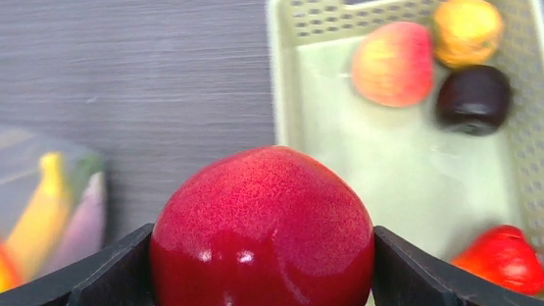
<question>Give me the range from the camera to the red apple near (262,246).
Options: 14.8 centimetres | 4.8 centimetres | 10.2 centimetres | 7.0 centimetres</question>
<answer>10.2 centimetres</answer>
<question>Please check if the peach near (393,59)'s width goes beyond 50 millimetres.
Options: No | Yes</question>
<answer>Yes</answer>
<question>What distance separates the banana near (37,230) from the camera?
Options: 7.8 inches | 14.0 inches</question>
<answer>14.0 inches</answer>
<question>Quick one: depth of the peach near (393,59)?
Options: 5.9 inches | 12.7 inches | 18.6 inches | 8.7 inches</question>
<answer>12.7 inches</answer>
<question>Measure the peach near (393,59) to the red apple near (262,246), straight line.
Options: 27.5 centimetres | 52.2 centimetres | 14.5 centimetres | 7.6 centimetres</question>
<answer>27.5 centimetres</answer>
